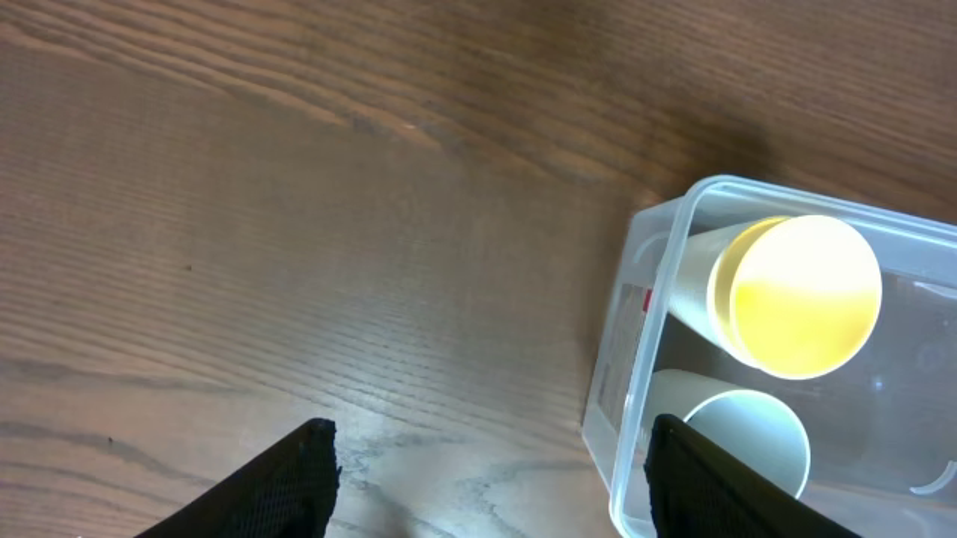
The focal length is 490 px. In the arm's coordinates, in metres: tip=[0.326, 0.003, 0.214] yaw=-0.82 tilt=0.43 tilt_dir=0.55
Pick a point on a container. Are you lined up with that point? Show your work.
Container: pixel (875, 410)
Going straight down, the gripper lands at: (449, 307)
Error right in the image ≈ 0.308 m
Error up in the image ≈ -0.073 m
Image right, in the arm's axes = (cos(yaw), sin(yaw)) = (cos(-0.82), sin(-0.82)) = (0.682, -0.731)
Image up, in the arm's axes = (-sin(yaw), cos(yaw)) = (0.731, 0.682)
Move = error right · image right + error up · image up = 0.308 · (0.682, -0.731) + (-0.073) · (0.731, 0.682) = (0.157, -0.275) m
Target = tip + move = (0.326, 0.003) + (0.157, -0.275) = (0.483, -0.272) m
Distance to move = √(0.157² + (-0.275)²) = 0.317 m
Lined up (within 0.02 m)? 0.317 ≥ 0.02, so no
